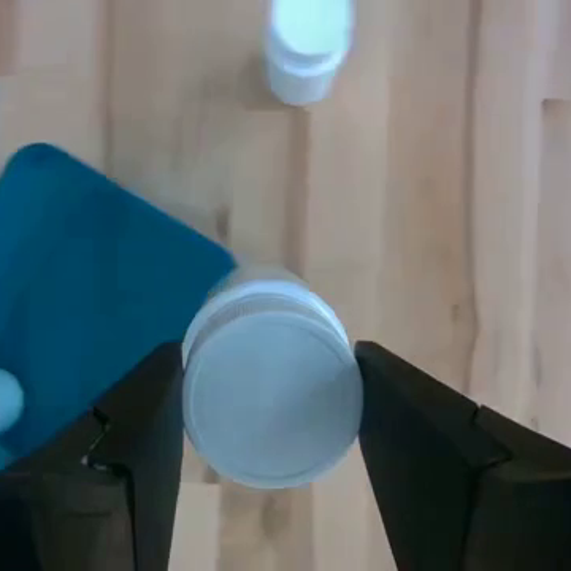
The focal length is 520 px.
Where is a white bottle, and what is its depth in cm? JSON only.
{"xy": [308, 40], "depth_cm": 23.3}
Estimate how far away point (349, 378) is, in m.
0.094
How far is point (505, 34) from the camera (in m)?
0.294
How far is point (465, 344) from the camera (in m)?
0.298
